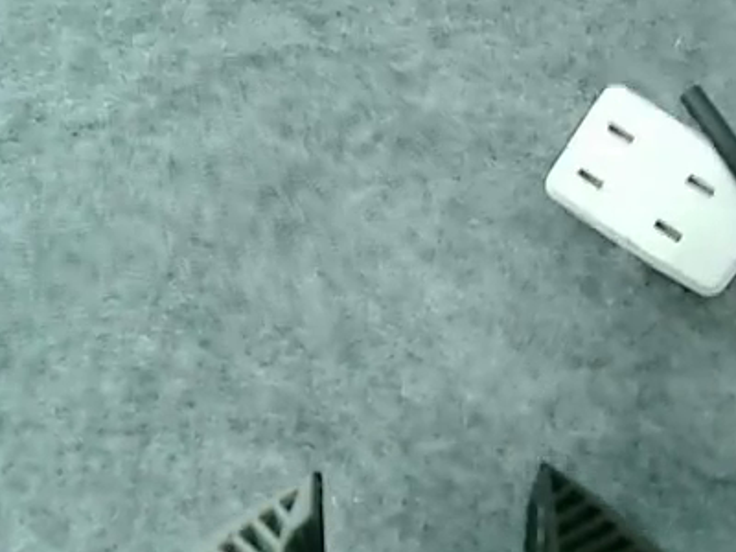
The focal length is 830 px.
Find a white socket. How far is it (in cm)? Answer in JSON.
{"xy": [659, 188], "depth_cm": 19.2}
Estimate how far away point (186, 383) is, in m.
0.196
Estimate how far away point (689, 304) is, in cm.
20.7
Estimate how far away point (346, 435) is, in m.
0.193
